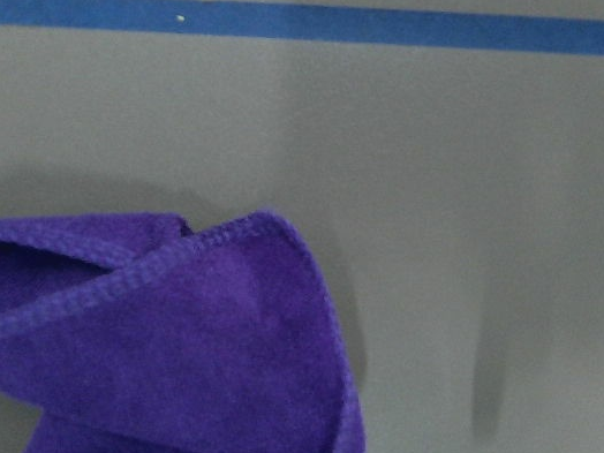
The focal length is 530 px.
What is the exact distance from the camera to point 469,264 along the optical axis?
6.46 inches

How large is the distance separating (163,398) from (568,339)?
4.84 inches

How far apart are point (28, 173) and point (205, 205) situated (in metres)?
0.055

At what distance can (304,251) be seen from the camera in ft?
0.493

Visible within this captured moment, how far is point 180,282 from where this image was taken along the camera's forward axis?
13.8 centimetres

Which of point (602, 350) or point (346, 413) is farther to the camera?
point (602, 350)

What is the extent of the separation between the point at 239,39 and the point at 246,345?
0.290 feet

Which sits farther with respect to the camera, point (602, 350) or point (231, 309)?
point (602, 350)

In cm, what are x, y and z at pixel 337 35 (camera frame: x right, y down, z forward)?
(1.0, -5.7, 15.7)

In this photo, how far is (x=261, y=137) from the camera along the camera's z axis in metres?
0.161

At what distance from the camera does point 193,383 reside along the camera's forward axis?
0.459 feet

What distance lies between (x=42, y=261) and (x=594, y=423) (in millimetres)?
176

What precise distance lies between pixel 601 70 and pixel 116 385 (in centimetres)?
16.2

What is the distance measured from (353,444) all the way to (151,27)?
0.132 metres

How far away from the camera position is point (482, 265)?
164mm

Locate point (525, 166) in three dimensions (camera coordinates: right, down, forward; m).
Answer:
(0.068, -0.018, 0.160)

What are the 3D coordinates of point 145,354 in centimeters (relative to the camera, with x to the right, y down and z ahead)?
(-3.9, 3.2, 13.6)

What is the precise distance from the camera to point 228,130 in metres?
0.161

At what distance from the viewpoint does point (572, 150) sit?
0.159 meters

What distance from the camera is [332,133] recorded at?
0.526 feet
